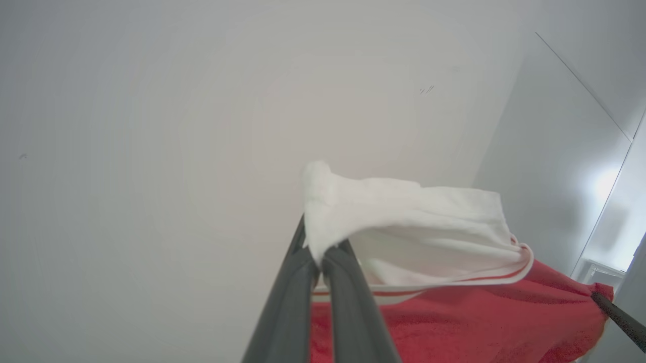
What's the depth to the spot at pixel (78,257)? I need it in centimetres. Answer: 36.2
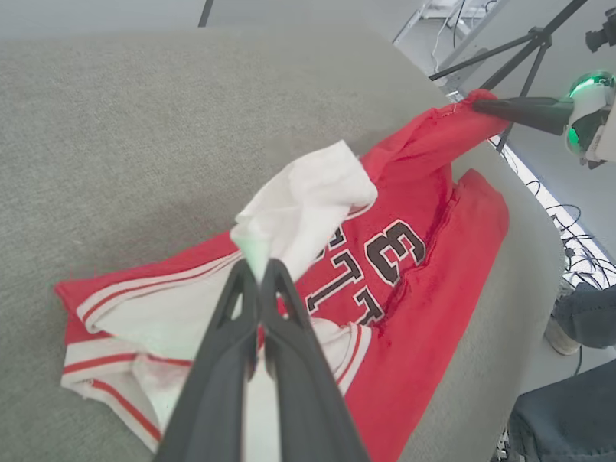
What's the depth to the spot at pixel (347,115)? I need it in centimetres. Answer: 41.7
